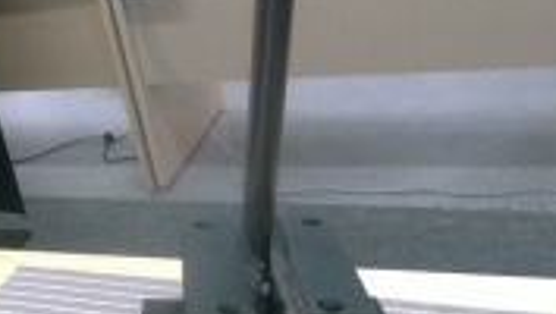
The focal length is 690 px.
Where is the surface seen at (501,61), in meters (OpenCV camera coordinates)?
(0.491, -0.211, 1.627)

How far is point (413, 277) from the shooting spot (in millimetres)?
528

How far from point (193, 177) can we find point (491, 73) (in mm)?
1089

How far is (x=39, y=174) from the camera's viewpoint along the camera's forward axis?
2.17m

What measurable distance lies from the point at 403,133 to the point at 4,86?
1184 mm

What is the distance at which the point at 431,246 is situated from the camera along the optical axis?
161.9cm

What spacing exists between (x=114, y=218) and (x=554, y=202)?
110.9 cm

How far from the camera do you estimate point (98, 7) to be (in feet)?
5.65

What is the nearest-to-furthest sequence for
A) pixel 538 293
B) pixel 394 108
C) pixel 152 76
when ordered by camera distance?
pixel 538 293 → pixel 152 76 → pixel 394 108

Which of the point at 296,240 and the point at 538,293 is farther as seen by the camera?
the point at 538,293

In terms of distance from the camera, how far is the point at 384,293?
0.51 meters

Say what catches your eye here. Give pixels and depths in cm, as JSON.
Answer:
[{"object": "handle", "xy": [278, 36], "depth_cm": 8.9}]

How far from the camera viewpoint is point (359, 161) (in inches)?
78.57

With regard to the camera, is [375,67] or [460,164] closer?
[375,67]

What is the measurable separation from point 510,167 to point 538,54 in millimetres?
378

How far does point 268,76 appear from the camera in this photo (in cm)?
9.0

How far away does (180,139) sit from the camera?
205.9 cm

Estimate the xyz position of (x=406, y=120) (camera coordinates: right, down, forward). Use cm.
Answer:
(38.6, -10.7, 218.4)
